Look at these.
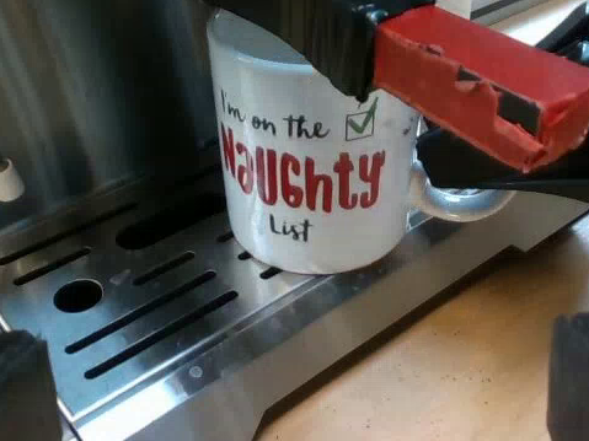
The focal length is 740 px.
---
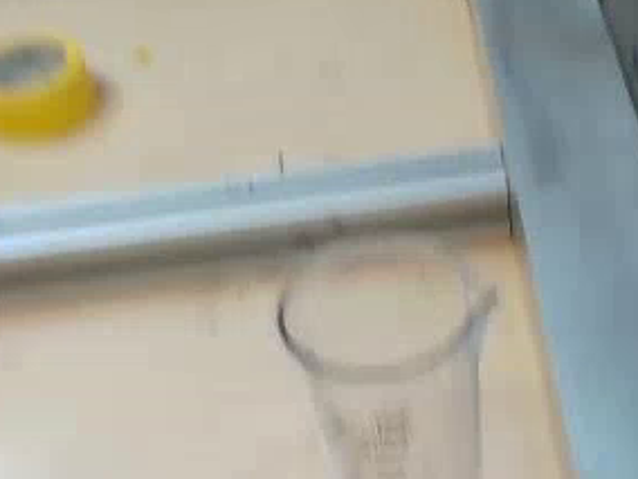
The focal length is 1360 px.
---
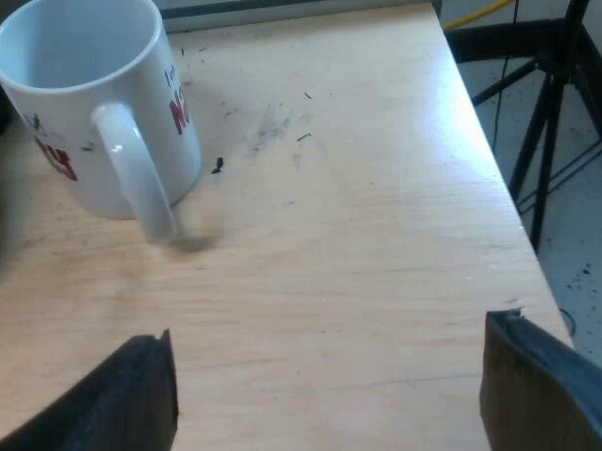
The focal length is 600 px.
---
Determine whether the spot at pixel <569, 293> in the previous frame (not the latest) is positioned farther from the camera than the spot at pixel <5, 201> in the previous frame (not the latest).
no

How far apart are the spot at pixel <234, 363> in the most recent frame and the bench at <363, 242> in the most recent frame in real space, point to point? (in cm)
9.5 cm

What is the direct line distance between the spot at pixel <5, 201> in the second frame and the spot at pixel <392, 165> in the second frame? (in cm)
17.2 cm

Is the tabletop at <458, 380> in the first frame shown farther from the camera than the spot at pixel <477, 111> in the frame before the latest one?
no

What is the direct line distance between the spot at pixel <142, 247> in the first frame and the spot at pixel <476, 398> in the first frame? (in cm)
16.1 cm

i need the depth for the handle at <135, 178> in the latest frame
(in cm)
27.3 cm

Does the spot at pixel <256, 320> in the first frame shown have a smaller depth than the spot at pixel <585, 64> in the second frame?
yes

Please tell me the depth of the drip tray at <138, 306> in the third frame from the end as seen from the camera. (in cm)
29.7 cm

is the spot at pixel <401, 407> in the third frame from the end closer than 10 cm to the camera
no

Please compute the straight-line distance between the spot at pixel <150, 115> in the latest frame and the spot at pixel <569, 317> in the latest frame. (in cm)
104.1 cm

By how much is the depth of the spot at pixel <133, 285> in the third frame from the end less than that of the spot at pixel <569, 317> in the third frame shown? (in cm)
82.9 cm

